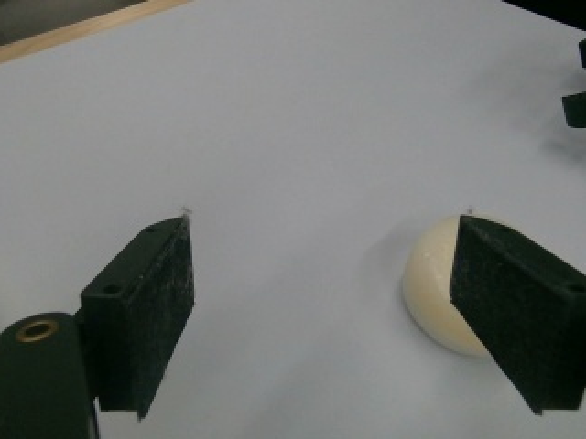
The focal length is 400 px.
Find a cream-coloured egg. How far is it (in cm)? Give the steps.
Pixel: (436, 315)
Edge pixels: (426, 232), (451, 348)
Span in pixels = sqrt((451 - 426)**2 + (348 - 232)**2) = 119 px
True span ~ 5.4 cm
Distance = focal length * true span / span in pixels = 400 * 5.4 / 119 = 18.2 cm
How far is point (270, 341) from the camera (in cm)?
19.0
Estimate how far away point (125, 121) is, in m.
0.288
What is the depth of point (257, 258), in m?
0.219
